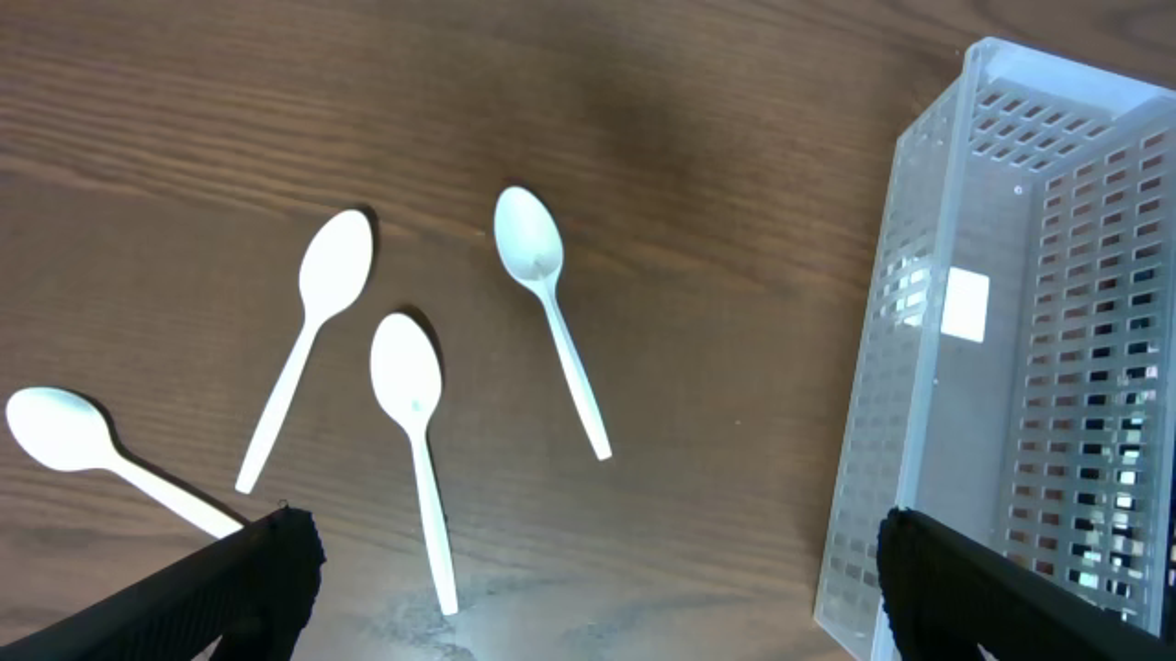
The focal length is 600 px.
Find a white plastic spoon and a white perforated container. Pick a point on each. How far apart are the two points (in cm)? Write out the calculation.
White plastic spoon: at (337, 263), depth ≈ 34.5 cm
White perforated container: at (1011, 432), depth ≈ 37.2 cm
Gap across the image ≈ 42.4 cm
Depth gap = 37.2 - 34.5 = 2.7 cm
Straight-line distance = √(gap across the image² + depth gap²) = √(42.4² + 2.7²) = 42.5 cm
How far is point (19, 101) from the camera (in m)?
0.352
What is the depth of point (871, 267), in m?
0.387
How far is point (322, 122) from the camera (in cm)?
36.7
